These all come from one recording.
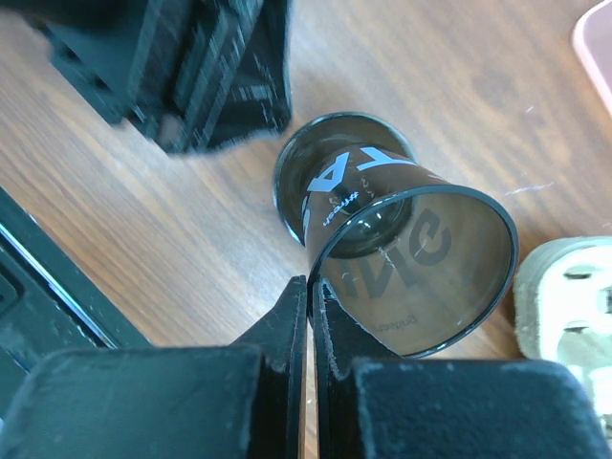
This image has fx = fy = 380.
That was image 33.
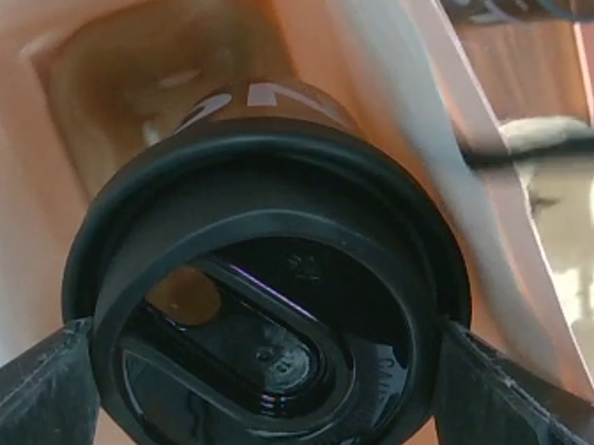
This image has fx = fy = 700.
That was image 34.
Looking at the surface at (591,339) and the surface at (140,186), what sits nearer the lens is the surface at (140,186).
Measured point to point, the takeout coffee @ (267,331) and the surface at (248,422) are 2.0 cm apart.
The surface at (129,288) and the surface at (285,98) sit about 6.7 cm from each other.
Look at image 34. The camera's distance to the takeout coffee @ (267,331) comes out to 13.9 cm.
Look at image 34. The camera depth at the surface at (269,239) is 13.3 cm.
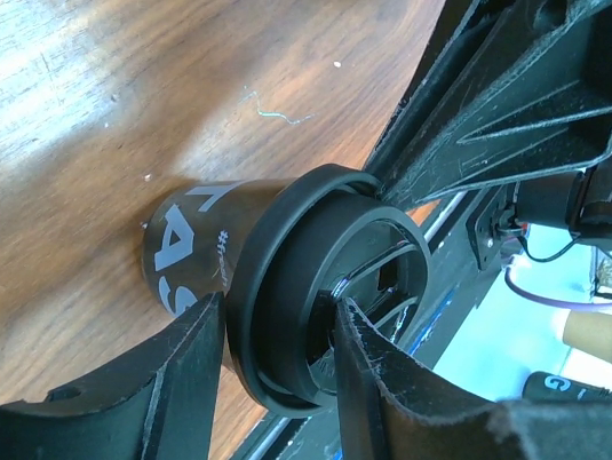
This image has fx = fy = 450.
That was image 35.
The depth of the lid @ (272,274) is 13.0 cm.
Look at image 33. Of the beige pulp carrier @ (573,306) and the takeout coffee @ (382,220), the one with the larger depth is the beige pulp carrier.
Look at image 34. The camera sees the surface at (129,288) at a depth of 12.7 cm.
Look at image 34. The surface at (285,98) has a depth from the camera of 17.0 cm.
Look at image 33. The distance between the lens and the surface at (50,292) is 33.0 cm.
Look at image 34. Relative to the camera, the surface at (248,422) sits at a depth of 14.2 cm.
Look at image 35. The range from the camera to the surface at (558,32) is 11.1 cm.
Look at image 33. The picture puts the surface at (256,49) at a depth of 14.1 cm.
